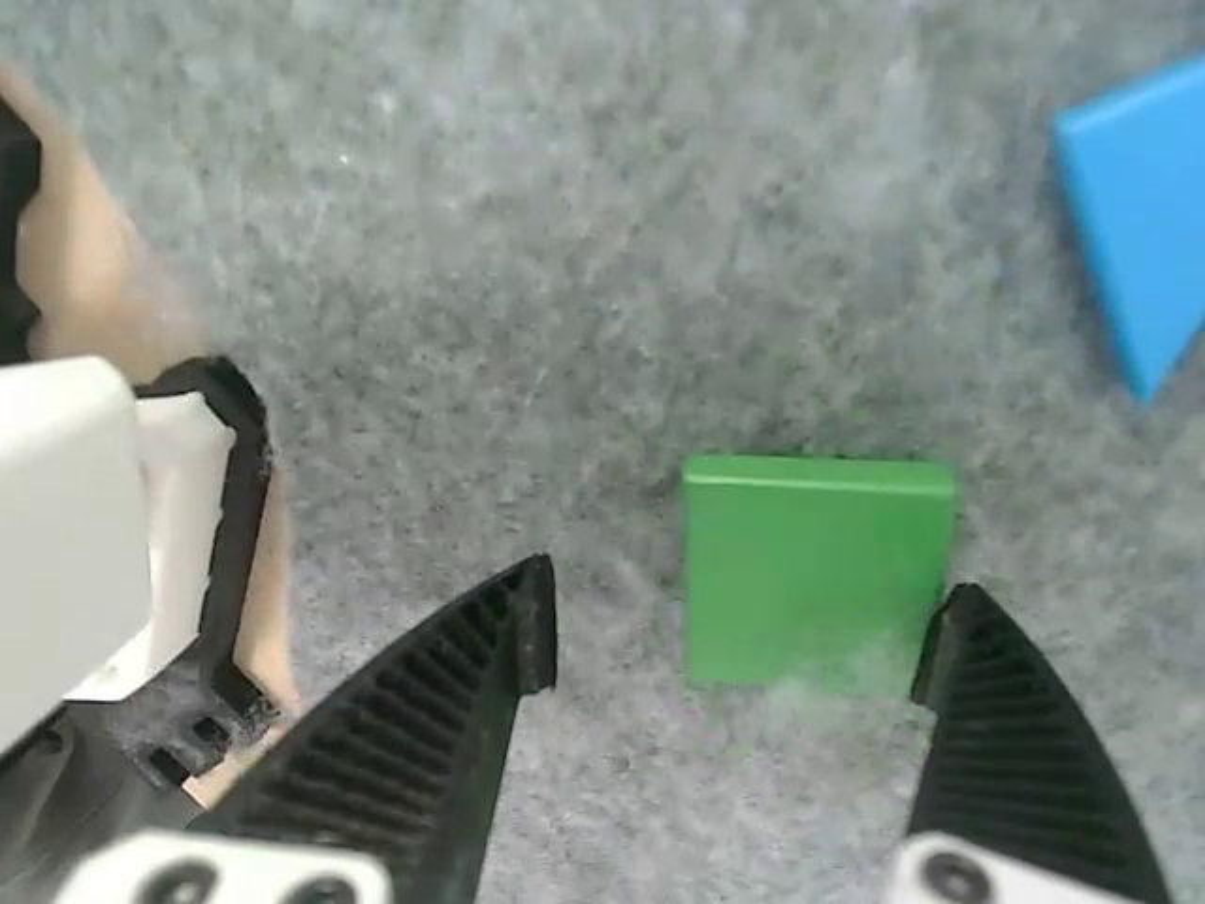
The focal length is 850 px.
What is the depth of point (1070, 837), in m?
0.079
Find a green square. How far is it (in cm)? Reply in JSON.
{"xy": [818, 556], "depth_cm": 11.7}
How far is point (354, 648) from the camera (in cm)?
15.2
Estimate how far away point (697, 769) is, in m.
0.149
